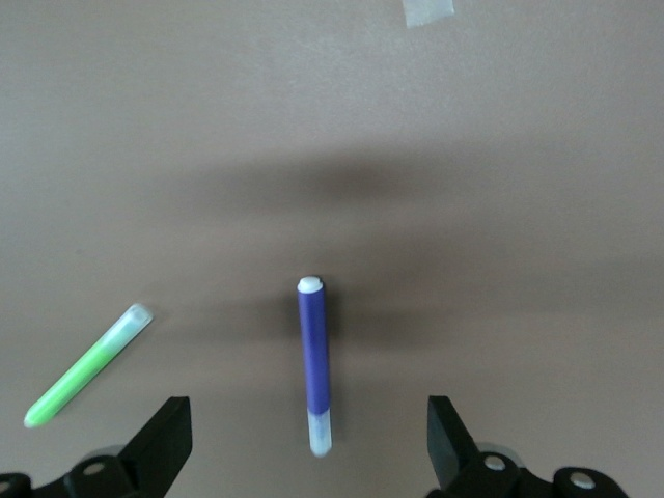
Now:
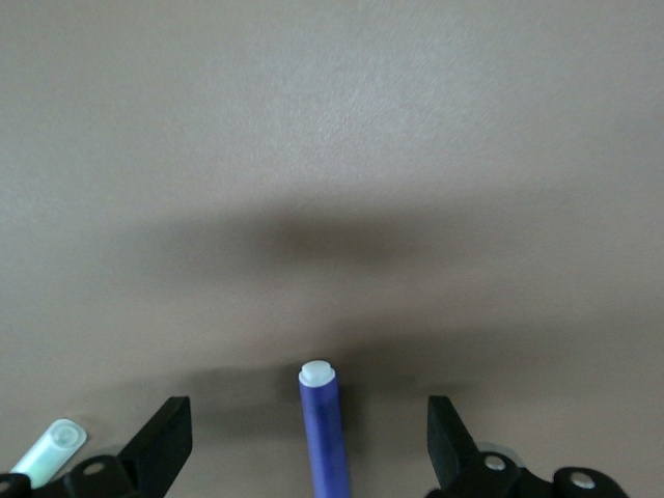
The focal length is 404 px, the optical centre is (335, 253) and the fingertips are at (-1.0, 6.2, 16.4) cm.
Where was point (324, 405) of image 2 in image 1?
[314, 306]
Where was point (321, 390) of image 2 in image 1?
[312, 295]
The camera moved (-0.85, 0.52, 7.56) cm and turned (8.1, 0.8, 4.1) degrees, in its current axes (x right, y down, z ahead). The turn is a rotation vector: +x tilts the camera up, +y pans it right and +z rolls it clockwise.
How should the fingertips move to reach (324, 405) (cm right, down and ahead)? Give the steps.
Match in image 1: (314, 306)
Lens distortion: small
Corrected for the turn = (314, 306) rotated by (-8.1, -0.8, -4.1) degrees = (314, 367)
Shift in y = 367 - 405 = -38 px
Pixels from centre = 367 - 253 = 114 px
Depth = (focal length × move down - pixels from centre × move ahead) / shift = (404 × 0.52 - 114 × 7.56) / (-38) = (210.08 - 861.84) / (-38) = -651.76 / (-38) = 17.2 cm
Right of the camera = (x - centre x) × depth / focal length = (324 - 335) × 17.2 / 404 = -0.5 cm
Down from the camera = (y - centre y) × depth / focal length = (405 - 253) × 17.2 / 404 = 6.5 cm
Offset = (right, down, depth) - fingertips = (-0.5, 6.5, 17.2) - (-1.0, 6.2, 16.4) = (0.5, 0.3, 0.8) cm
Would the fingertips close on that exact spot? maybe
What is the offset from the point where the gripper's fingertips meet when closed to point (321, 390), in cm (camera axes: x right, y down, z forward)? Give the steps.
Match in image 1: (312, 295)
Lens distortion: small
Corrected for the turn = (312, 295) rotated by (-8.1, -0.8, -4.1) degrees = (311, 356)
Shift in y = 356 - 390 = -34 px
Pixels from centre = 356 - 253 = 103 px
Depth = (focal length × move down - pixels from centre × move ahead) / shift = (404 × 0.52 - 103 × 7.56) / (-34) = (210.08 - 778.68) / (-34) = -568.6 / (-34) = 16.7 cm
Right of the camera = (x - centre x) × depth / focal length = (321 - 335) × 16.7 / 404 = -0.6 cm
Down from the camera = (y - centre y) × depth / focal length = (390 - 253) × 16.7 / 404 = 5.7 cm
Offset = (right, down, depth) - fingertips = (-0.6, 5.7, 16.7) - (-1.0, 6.2, 16.4) = (0.4, -0.5, 0.3) cm
Would the fingertips close on that exact spot? yes
